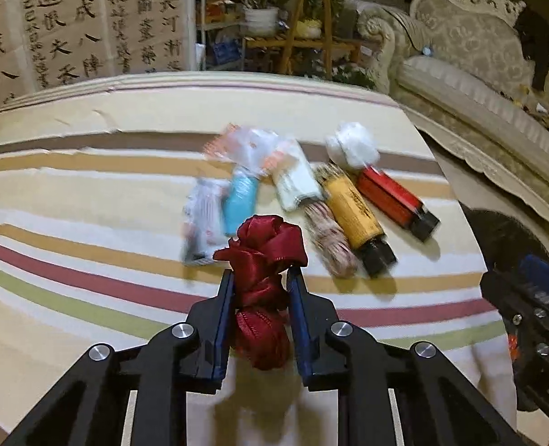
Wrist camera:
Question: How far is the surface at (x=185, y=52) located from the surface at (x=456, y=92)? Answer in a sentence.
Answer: The real-world distance between the surface at (x=185, y=52) and the surface at (x=456, y=92) is approximately 1.302 m.

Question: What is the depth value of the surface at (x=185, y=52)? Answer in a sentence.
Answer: From the lens, the surface at (x=185, y=52) is about 0.881 m away.

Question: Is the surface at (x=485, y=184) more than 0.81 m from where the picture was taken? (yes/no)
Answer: Yes.

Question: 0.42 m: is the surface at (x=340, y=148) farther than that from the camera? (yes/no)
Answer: No.

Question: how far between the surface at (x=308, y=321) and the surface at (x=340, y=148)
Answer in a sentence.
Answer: The straight-line distance between the surface at (x=308, y=321) and the surface at (x=340, y=148) is 0.157 m.

